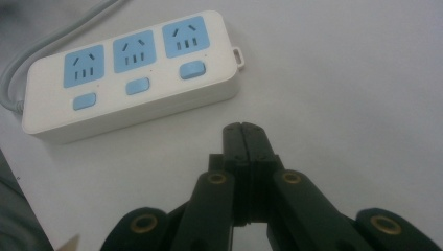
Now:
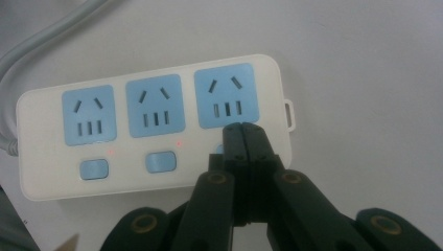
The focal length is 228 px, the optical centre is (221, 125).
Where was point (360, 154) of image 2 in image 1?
[300, 76]
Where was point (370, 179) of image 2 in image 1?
[312, 93]
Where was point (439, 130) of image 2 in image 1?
[354, 51]
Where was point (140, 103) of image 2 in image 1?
[123, 51]
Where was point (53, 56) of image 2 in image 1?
[61, 52]
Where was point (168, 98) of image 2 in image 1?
[143, 45]
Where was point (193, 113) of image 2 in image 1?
[162, 50]
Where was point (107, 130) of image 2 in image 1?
[97, 72]
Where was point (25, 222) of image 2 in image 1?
[18, 178]
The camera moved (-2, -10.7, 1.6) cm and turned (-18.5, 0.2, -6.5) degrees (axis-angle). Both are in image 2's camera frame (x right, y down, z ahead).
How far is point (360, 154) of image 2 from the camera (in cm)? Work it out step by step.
In image 1: (300, 76)
Lens distortion: small
Corrected for the turn = (300, 76) rotated by (18.5, -0.2, 6.5) degrees = (319, 2)
Shift in y = 2 − 154 = -152 px
Pixels from centre = 2 − 125 = -123 px
Depth = (focal length × move down − pixels from centre × move ahead) ÷ shift = (228 × (-10.7) − (-123) × 1.6) ÷ (-152) = (-2439.6 − (-196.8)) ÷ (-152) = -2242.8 ÷ (-152) = 14.8 cm
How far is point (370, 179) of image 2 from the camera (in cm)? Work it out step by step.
In image 1: (312, 93)
Lens distortion: small
Corrected for the turn = (312, 93) rotated by (18.5, -0.2, 6.5) degrees = (328, 24)
Shift in y = 24 − 179 = -155 px
Pixels from centre = 24 − 125 = -101 px
Depth = (focal length × move down − pixels from centre × move ahead) ÷ shift = (228 × (-10.7) − (-101) × 1.6) ÷ (-155) = (-2439.6 − (-161.6)) ÷ (-155) = -2278 ÷ (-155) = 14.7 cm
